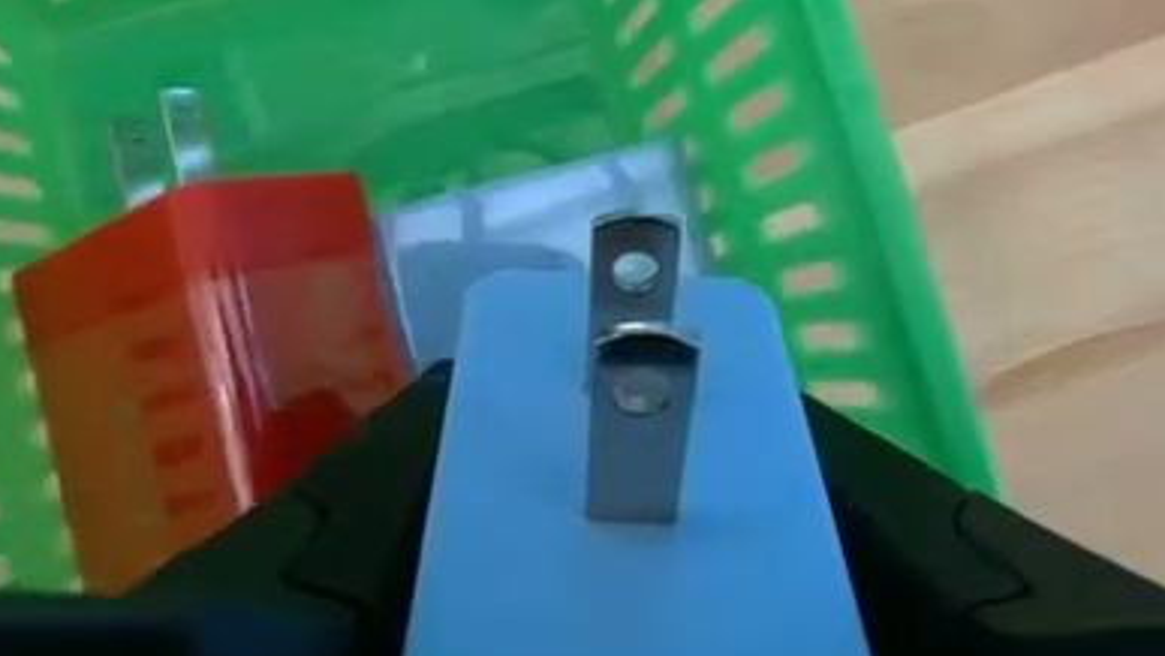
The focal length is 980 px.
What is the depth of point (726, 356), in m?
0.08
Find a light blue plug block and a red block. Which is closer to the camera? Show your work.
Light blue plug block: pixel (630, 558), depth: about 6.6 cm
Red block: pixel (209, 335), depth: about 10.5 cm
Depths: 6.6 < 10.5
Closer to the camera: light blue plug block
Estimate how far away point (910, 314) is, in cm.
10.2
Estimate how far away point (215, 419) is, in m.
0.10
